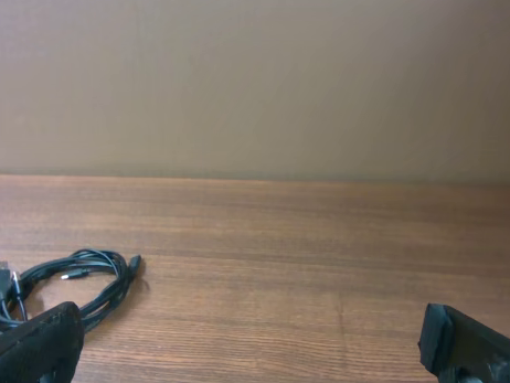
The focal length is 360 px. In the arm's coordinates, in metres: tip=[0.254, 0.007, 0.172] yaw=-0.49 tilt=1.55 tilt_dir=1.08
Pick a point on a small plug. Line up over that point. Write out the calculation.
Small plug: at (0, 273)
Spot straight below the gripper: below the picture
Error right in the picture ≈ -0.258 m
Error up in the picture ≈ 0.212 m
Picture right, in the arm's axes = (cos(yaw), sin(yaw)) = (cos(-0.49), sin(-0.49)) = (0.882, -0.471)
Picture up, in the arm's axes = (-sin(yaw), cos(yaw)) = (0.471, 0.882)
Move = error right × picture right + error up × picture up = -0.258 × (0.882, -0.471) + 0.212 × (0.471, 0.882) = (-0.128, 0.309) m
Goal = tip + move = (0.254, 0.007) + (-0.128, 0.309) = (0.126, 0.316) m
Distance to move = √((-0.128)² + 0.309²) = 0.334 m
Lined up before the move (within 0.02 m)? 0.334 ≥ 0.02, so no
